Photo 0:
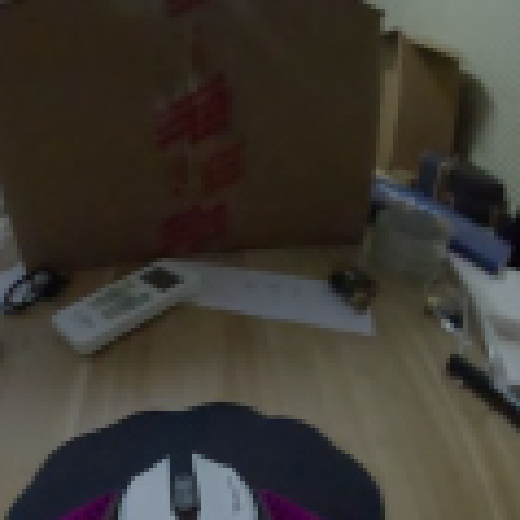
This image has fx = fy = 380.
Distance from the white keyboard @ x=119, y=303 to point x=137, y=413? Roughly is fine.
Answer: Point x=137, y=413 and the white keyboard @ x=119, y=303 are 11 cm apart.
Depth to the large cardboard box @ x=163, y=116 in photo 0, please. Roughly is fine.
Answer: The distance between the camera and the large cardboard box @ x=163, y=116 in photo 0 comes out to 34 cm.
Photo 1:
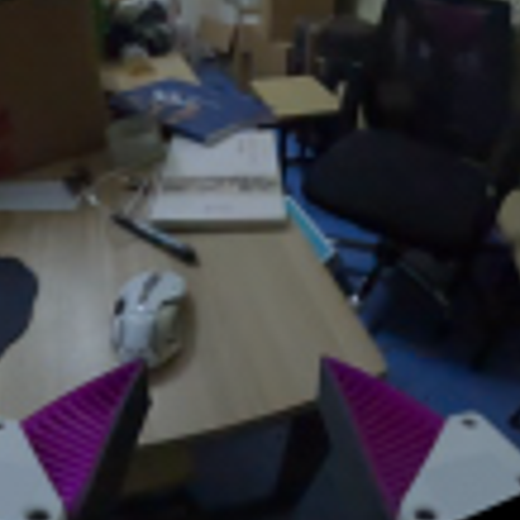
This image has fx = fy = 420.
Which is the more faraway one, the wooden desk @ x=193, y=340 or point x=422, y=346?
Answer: In terms of distance to the camera, between the wooden desk @ x=193, y=340 and point x=422, y=346 the larger belongs to point x=422, y=346.
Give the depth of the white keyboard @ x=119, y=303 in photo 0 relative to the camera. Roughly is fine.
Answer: The white keyboard @ x=119, y=303 in photo 0 lies at roughly 31 cm from the camera.
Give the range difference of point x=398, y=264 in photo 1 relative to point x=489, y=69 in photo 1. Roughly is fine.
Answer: The difference in camera distance, point x=398, y=264 in photo 1 minus point x=489, y=69 in photo 1, is 28 cm.
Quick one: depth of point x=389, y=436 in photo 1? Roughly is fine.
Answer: The distance from the camera to point x=389, y=436 in photo 1 is 11 cm.
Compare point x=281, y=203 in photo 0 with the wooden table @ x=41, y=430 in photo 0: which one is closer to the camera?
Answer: Of point x=281, y=203 in photo 0 and the wooden table @ x=41, y=430 in photo 0, the one in front from the camera's view is the wooden table @ x=41, y=430 in photo 0.
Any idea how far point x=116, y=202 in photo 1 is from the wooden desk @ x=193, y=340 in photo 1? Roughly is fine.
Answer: The actual distance between point x=116, y=202 in photo 1 and the wooden desk @ x=193, y=340 in photo 1 is close to 27 cm.
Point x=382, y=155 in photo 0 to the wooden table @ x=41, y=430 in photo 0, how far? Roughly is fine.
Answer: In the real scene, point x=382, y=155 in photo 0 and the wooden table @ x=41, y=430 in photo 0 are separated by 220 cm, point to point.
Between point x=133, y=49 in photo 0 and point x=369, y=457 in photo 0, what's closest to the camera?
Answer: Between point x=133, y=49 in photo 0 and point x=369, y=457 in photo 0, the lens is nearest to point x=369, y=457 in photo 0.
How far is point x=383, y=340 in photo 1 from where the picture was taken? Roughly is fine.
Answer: From the lens, point x=383, y=340 in photo 1 is about 126 cm away.
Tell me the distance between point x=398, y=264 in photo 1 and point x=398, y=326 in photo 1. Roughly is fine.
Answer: In the real scene, point x=398, y=264 in photo 1 and point x=398, y=326 in photo 1 are separated by 22 cm, point to point.
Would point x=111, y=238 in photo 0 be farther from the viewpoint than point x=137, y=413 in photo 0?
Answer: yes
